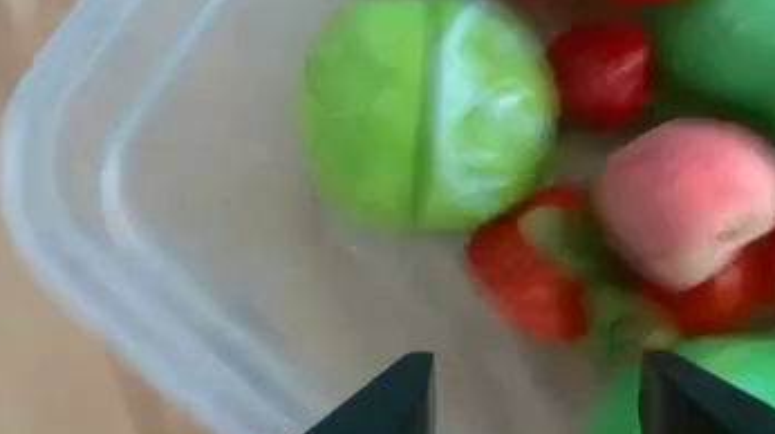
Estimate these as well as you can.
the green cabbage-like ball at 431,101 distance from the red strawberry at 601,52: 38 mm.
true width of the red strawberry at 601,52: 20 mm.
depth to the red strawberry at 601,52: 144 mm.
